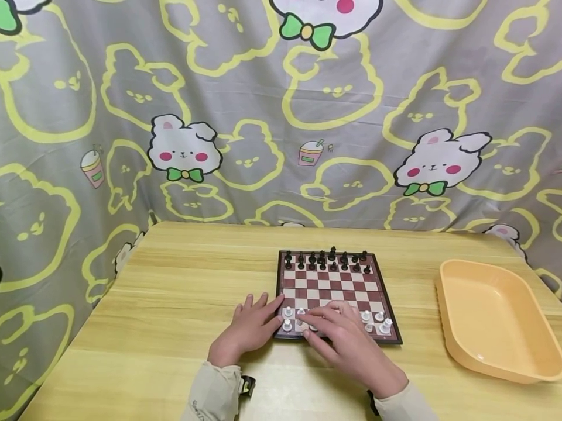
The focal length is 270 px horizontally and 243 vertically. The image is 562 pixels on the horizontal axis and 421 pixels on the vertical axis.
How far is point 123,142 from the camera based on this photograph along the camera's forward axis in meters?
0.62

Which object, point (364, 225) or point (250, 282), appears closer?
point (250, 282)

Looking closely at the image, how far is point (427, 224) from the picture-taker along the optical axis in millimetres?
768

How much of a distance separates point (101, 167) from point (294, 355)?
0.54 m

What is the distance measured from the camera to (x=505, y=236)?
29.85 inches

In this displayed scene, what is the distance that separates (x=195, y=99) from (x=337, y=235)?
1.678 feet

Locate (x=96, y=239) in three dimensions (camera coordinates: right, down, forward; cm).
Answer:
(-37.4, 6.5, 54.3)

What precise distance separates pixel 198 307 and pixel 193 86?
0.51 metres

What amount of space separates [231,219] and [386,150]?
0.46 m

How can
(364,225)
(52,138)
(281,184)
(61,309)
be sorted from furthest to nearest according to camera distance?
(364,225) > (281,184) > (61,309) > (52,138)

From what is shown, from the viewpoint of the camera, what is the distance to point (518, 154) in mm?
616

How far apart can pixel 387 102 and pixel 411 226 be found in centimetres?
39.7

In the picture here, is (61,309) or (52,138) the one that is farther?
(61,309)

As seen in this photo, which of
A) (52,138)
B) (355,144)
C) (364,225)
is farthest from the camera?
(364,225)

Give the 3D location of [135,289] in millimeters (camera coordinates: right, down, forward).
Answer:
(-331, 201, 612)

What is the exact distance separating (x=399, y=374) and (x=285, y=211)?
0.48 meters

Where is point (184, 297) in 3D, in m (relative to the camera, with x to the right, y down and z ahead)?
(-0.215, 0.214, 0.598)

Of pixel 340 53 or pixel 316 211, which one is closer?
pixel 340 53

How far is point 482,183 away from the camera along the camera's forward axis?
2.221 feet

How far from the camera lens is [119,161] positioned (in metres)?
0.62

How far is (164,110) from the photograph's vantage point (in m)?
0.59

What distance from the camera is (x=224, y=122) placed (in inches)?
23.00

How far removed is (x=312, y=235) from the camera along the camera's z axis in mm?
756
